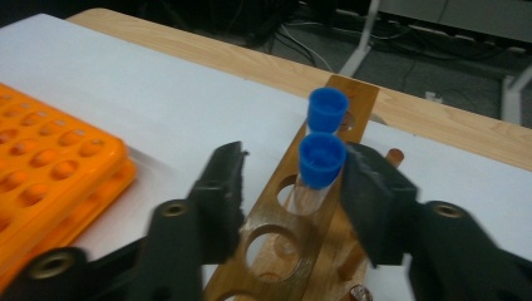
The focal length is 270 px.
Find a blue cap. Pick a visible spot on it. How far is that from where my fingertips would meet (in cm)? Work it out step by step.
Where the fingertips would meet: at (287, 166), depth ≈ 11.2 cm
Blue cap: at (321, 148), depth ≈ 8.5 cm
Forward = object depth - fingertip depth = 8.5 - 11.2 = -2.7 cm
Right of the fingertips ≈ 0.9 cm
Down from the fingertips ≈ -0.7 cm
Distance = sqrt(forward^2 + right^2 + down^2) = sqrt((-2.7)^2 + 0.9^2 + (-0.7)^2) = 2.9 cm
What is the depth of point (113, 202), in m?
0.222
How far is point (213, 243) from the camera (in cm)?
7.9
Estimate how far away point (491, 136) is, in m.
0.304
